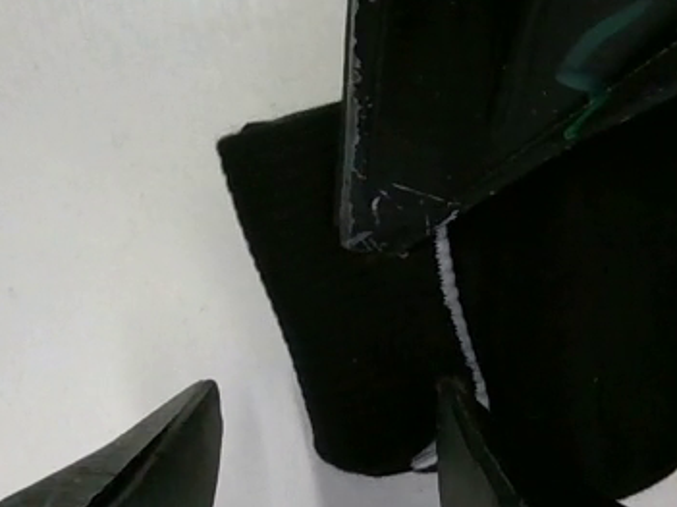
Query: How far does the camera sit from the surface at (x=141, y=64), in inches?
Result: 6.7 in
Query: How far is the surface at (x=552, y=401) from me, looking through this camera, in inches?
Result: 6.6 in
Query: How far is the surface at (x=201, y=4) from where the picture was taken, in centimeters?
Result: 16.5 cm
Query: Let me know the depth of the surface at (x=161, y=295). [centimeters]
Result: 18.5 cm
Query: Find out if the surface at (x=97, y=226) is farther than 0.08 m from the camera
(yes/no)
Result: yes
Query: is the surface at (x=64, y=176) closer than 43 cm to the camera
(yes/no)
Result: yes
